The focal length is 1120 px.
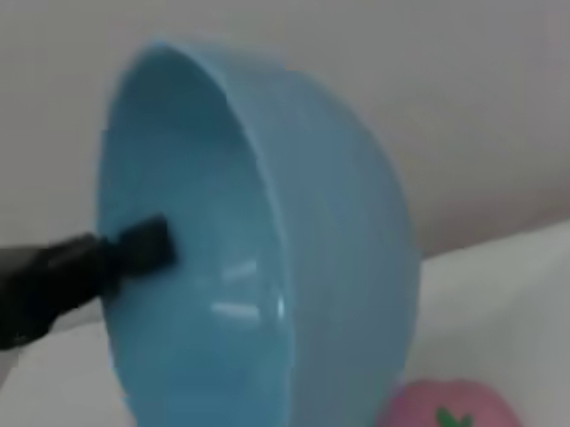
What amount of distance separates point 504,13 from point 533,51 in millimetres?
25

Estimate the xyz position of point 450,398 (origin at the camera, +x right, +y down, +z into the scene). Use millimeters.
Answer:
(65, 72, 439)

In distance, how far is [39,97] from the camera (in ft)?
2.138

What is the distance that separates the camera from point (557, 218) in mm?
599

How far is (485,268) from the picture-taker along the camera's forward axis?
0.557 m

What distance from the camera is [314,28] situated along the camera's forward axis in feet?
1.788

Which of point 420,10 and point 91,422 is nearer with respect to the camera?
point 420,10

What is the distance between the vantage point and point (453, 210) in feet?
2.040

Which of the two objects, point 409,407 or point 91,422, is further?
point 91,422

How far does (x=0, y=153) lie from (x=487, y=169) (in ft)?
1.010

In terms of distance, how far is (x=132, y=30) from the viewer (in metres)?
0.583

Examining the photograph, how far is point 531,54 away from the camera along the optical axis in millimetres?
522

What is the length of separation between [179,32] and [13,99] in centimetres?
13.8

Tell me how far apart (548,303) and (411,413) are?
0.105 m

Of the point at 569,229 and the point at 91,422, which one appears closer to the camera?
the point at 569,229

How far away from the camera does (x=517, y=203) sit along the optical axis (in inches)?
23.70

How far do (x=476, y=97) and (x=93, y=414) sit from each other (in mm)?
367

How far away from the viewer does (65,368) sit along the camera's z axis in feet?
2.822

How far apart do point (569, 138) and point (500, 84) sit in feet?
0.155

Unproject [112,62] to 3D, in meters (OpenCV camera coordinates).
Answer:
(-0.093, -0.082, 0.608)

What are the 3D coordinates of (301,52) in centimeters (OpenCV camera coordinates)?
(0.8, -8.0, 56.1)
